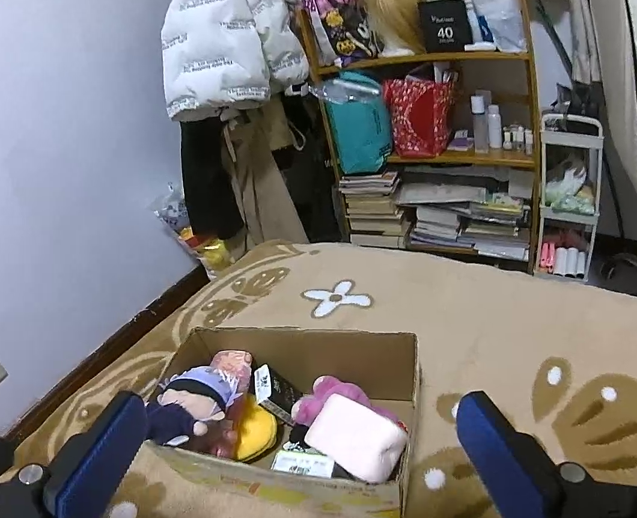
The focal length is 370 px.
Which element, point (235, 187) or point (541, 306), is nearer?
point (541, 306)

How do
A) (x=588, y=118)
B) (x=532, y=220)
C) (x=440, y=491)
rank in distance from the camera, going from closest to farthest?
1. (x=440, y=491)
2. (x=588, y=118)
3. (x=532, y=220)

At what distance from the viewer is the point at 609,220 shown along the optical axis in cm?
108.1

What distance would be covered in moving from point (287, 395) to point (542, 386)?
29.1 centimetres

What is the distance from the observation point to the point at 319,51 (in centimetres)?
106.0

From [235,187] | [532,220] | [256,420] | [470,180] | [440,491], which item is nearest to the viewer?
[440,491]

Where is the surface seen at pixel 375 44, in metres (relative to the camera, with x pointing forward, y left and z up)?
(1.053, -0.190, 0.701)

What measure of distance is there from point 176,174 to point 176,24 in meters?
0.643

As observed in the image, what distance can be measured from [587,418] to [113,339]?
1.425 m

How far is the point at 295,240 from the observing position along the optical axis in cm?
137.3

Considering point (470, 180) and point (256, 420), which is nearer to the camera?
point (256, 420)

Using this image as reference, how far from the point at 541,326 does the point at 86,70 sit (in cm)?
145.8

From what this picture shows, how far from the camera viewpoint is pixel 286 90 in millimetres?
1080

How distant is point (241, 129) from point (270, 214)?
1.087 ft

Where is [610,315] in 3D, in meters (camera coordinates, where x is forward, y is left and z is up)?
(0.409, -0.423, -0.071)

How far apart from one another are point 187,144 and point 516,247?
116.1 centimetres

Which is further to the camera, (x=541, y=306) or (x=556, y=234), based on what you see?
(x=556, y=234)

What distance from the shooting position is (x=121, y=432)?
8.2cm

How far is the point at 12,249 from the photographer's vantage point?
88.8 cm

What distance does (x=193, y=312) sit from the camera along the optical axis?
639mm

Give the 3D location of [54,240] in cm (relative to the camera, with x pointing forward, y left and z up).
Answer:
(101.3, 87.9, 8.1)

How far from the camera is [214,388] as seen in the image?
312 mm

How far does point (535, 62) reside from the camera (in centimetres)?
77.9
